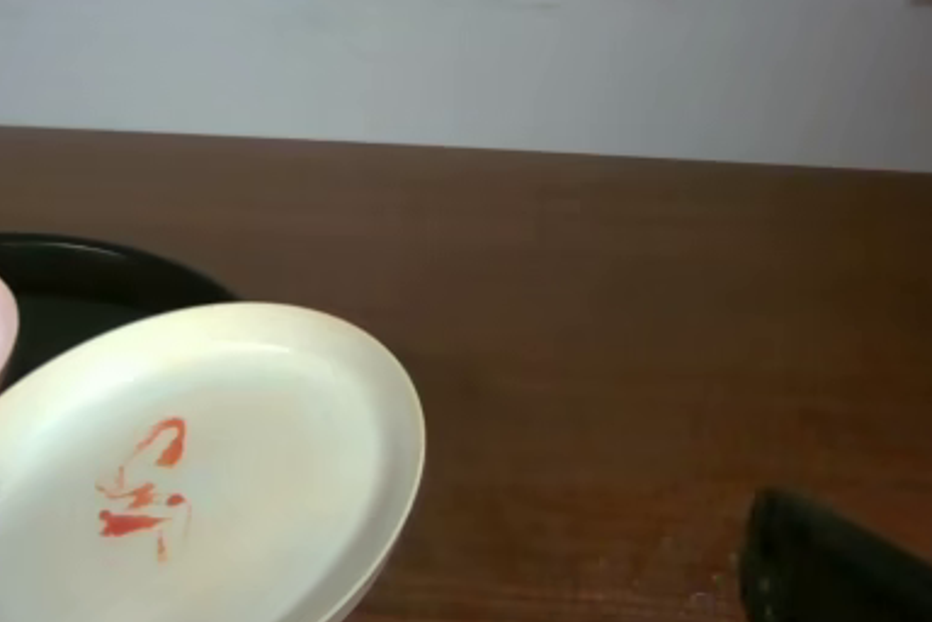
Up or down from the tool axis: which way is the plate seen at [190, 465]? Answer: Move down.
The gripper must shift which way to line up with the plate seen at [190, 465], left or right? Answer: Should be left.
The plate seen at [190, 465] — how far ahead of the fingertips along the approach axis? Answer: Approx. 165 mm.
